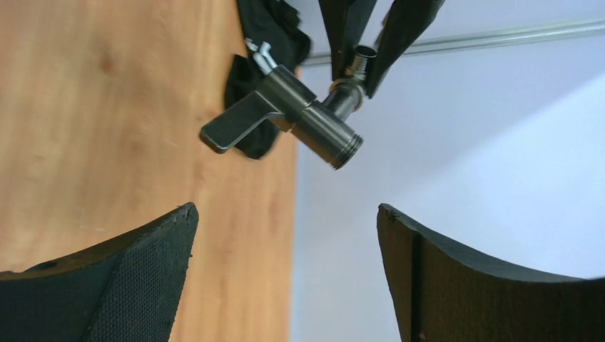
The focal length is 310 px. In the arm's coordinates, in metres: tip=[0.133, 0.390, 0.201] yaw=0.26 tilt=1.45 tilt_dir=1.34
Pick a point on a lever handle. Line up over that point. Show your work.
Lever handle: pixel (234, 124)
Going straight down, the gripper lands at: (7, 213)
Error right in the picture ≈ -0.013 m, after correcting for the viewing angle (in raw pixels, the point is right of the landing spot)
Error up in the picture ≈ 0.041 m
Picture right, in the arm's axes = (cos(yaw), sin(yaw)) = (cos(0.26), sin(0.26)) = (0.966, 0.257)
Picture up, in the arm's axes = (-sin(yaw), cos(yaw)) = (-0.257, 0.966)
Move = error right × picture right + error up × picture up = -0.013 × (0.966, 0.257) + 0.041 × (-0.257, 0.966) = (-0.023, 0.036) m
Goal = tip + move = (0.133, 0.390) + (-0.023, 0.036) = (0.110, 0.426) m
Distance to move = √((-0.023)² + 0.036²) = 0.043 m
Already lined up (within 0.02 m)? 0.043 ≥ 0.02, so no
